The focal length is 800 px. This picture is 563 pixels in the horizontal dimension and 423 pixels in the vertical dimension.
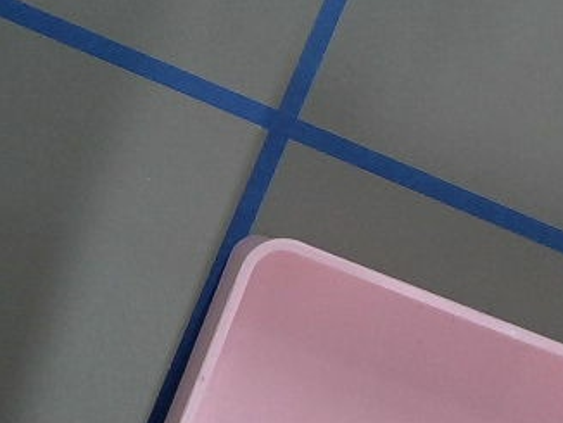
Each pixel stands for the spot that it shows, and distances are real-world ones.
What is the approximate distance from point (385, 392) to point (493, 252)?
0.276 ft

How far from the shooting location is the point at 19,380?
1.207 ft

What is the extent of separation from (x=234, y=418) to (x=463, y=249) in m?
0.135

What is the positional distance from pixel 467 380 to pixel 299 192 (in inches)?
4.76

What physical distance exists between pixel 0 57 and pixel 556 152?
0.268 m

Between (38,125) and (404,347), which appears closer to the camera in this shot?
(38,125)

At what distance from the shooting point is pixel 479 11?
0.385m

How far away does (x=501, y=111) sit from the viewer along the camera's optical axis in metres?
0.392

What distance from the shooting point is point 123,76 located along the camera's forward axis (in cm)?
36.2

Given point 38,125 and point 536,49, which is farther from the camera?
point 536,49

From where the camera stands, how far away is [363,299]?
387 mm

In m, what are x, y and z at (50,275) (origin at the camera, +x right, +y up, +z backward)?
(-0.106, -0.030, -0.366)

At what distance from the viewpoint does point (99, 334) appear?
14.63 inches

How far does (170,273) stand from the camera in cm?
37.4

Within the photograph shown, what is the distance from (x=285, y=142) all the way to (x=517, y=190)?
0.378 ft

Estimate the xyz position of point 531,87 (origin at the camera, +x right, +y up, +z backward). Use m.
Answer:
(0.120, 0.061, -0.393)

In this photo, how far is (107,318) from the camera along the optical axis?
1.219 ft

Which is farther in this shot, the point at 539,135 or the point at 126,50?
the point at 539,135

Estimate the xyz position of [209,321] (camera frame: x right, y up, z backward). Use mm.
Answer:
(-30, -45, -331)

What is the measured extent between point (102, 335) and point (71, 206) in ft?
0.203

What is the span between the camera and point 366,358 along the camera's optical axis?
15.36 inches
